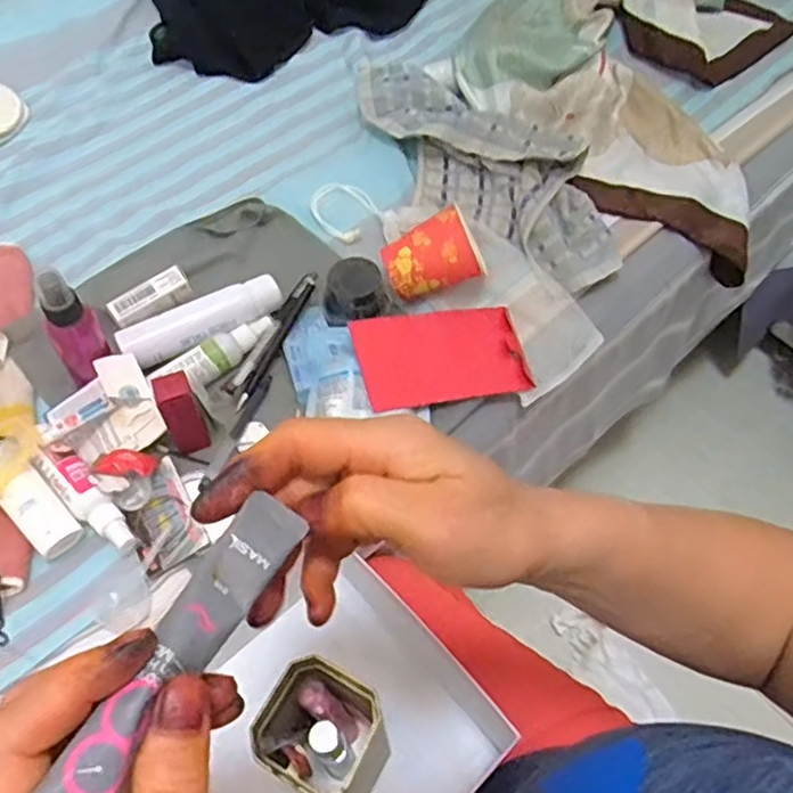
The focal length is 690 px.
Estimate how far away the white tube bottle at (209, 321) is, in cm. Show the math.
Opposite edges: (122, 353), (280, 288)
True size ≈ 15.4 cm
Size in pixels = sqrt((280 - 122)^2 + (353 - 288)^2) = 171 px
Depth = focal length * true size / size in pixels = 690 * 15.4 / 171 = 62.1 cm
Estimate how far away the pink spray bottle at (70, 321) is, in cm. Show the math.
Opposite edges: (39, 274), (96, 376)
True size ≈ 9.3 cm
Size in pixels = sqrt((96 - 39)^2 + (376 - 274)^2) = 117 px
Depth = focal length * true size / size in pixels = 690 * 9.3 / 117 = 54.8 cm
